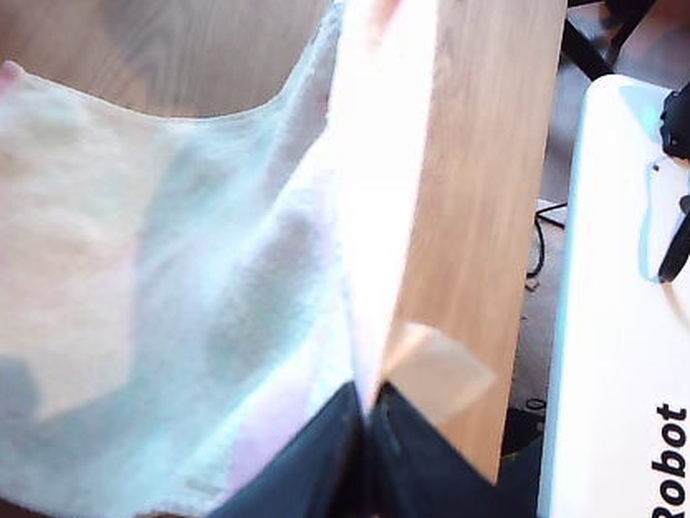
What's the z-distance of the tea towel at (133, 318) from the camera, in centimeters? Use a full sentence.
Answer: By my estimate, the tea towel at (133, 318) is 43.6 centimetres from the camera.
Give the 3D distance separating the spot at (105, 232) and the tea towel at (133, 318). (in centimeters) Reply in plain English.
Answer: Straight-line distance, the spot at (105, 232) to the tea towel at (133, 318): 5.9 centimetres.
What is the depth value of the spot at (232, 78), in centimeters? Use a full sentence.
Answer: Relative to the camera, the spot at (232, 78) sits at a depth of 52.1 centimetres.
Please tell me whether the spot at (364, 436) or the spot at (512, 346) is farther from the camera. Use a full sentence.
Answer: Of the spot at (364, 436) and the spot at (512, 346), the one farther from the camera is the spot at (512, 346).
How far is the spot at (141, 15) from me, looking through this camera, in centimeters? Use a full sentence.
Answer: From the viewpoint of this photo, the spot at (141, 15) is 53.0 centimetres away.
Report the depth value at the spot at (105, 232). (in centimeters) Use a full sentence.
Answer: The spot at (105, 232) appears at a camera distance of 45.6 centimetres.
Is the spot at (212, 249) out past 27 centimetres from the camera?
Answer: yes
Find the real distance, not the image one, between the spot at (364, 436) and the spot at (657, 489). (in centimeters) Use a full sentence.
Answer: In the real scene, the spot at (364, 436) and the spot at (657, 489) are separated by 39.3 centimetres, point to point.
